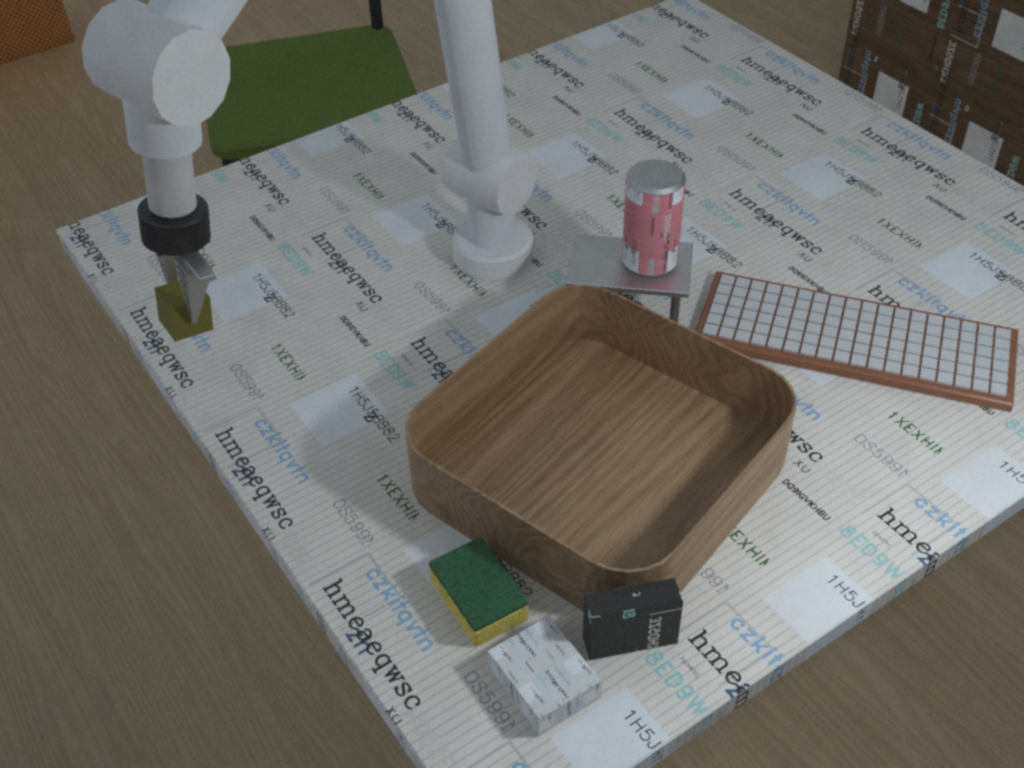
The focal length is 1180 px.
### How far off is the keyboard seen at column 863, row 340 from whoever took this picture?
1.36m.

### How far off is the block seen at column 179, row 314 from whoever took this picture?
1.08m.

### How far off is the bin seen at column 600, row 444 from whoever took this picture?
1.28m.

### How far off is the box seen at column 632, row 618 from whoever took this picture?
1.05m.

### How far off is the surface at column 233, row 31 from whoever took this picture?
3.63m.

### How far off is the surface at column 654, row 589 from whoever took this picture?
1.06m.

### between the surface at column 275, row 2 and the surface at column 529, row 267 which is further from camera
The surface at column 275, row 2.

